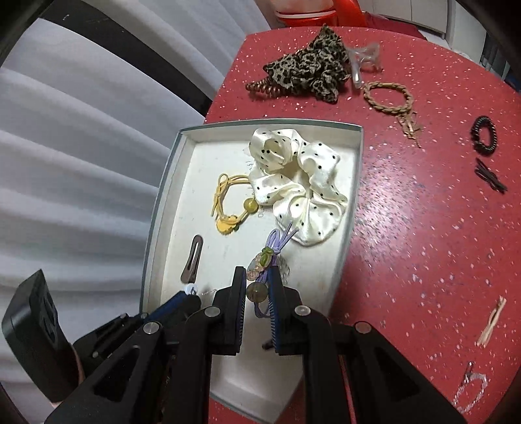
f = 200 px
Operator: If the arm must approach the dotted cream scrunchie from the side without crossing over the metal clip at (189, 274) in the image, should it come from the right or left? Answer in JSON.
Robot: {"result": "right"}
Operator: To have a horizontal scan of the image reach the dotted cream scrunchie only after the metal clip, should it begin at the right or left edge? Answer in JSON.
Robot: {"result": "left"}
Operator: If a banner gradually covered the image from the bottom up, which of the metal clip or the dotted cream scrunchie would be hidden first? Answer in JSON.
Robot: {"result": "the metal clip"}
